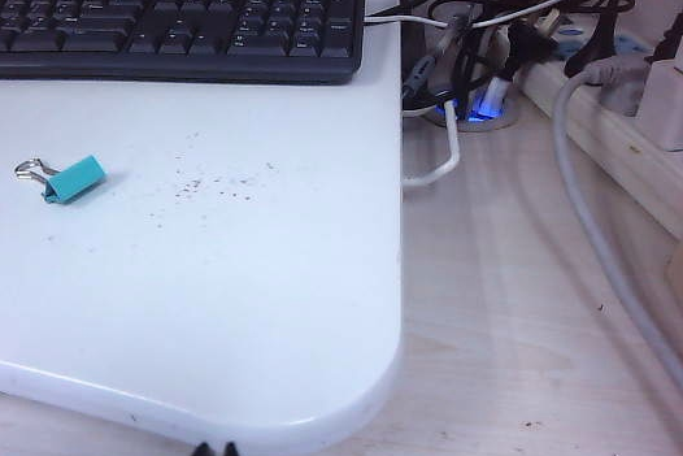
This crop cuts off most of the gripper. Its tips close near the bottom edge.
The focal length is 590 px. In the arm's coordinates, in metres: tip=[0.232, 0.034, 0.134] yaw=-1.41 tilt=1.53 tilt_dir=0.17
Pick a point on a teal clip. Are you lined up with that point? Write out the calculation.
Teal clip: pixel (77, 178)
Going straight down, the gripper lands: below the picture
Error right in the picture ≈ -0.089 m
Error up in the picture ≈ 0.177 m
Picture right, in the arm's axes = (cos(yaw), sin(yaw)) = (cos(-1.41), sin(-1.41)) = (0.160, -0.987)
Picture up, in the arm's axes = (-sin(yaw), cos(yaw)) = (0.987, 0.160)
Move = error right × picture right + error up × picture up = -0.089 × (0.160, -0.987) + 0.177 × (0.987, 0.160) = (0.160, 0.116) m
Goal = tip + move = (0.232, 0.034) + (0.160, 0.116) = (0.392, 0.150) m
Distance to move = √(0.160² + 0.116²) = 0.198 m
Lined up (within 0.02 m)? 0.198 ≥ 0.02, so no
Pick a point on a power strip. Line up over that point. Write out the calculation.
Power strip: pixel (661, 177)
Going straight down, the gripper lands: below the picture
Error right in the picture ≈ 0.219 m
Error up in the picture ≈ 0.239 m
Picture right, in the arm's axes = (cos(yaw), sin(yaw)) = (cos(-1.41), sin(-1.41)) = (0.160, -0.987)
Picture up, in the arm's axes = (-sin(yaw), cos(yaw)) = (0.987, 0.160)
Move = error right × picture right + error up × picture up = 0.219 × (0.160, -0.987) + 0.239 × (0.987, 0.160) = (0.271, -0.178) m
Goal = tip + move = (0.232, 0.034) + (0.271, -0.178) = (0.503, -0.144) m
Distance to move = √(0.271² + (-0.178)²) = 0.324 m
Already lined up (within 0.02 m)? 0.324 ≥ 0.02, so no
